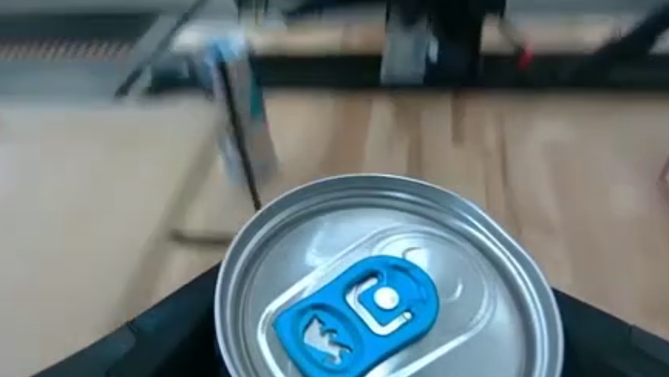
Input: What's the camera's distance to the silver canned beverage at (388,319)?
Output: 74 millimeters
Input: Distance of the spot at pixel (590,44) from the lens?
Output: 622 millimeters
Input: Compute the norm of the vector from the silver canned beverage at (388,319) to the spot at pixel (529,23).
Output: 693 millimeters
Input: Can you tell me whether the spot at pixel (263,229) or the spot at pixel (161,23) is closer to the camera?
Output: The spot at pixel (263,229)
